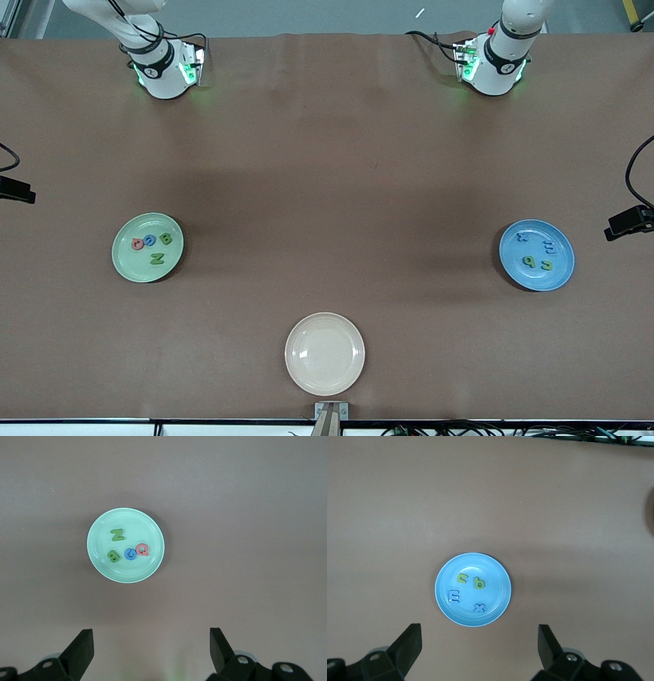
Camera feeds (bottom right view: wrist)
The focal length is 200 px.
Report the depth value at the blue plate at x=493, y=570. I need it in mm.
536 millimeters from the camera.
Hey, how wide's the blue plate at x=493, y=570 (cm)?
About 20.0 centimeters, judging by the image.
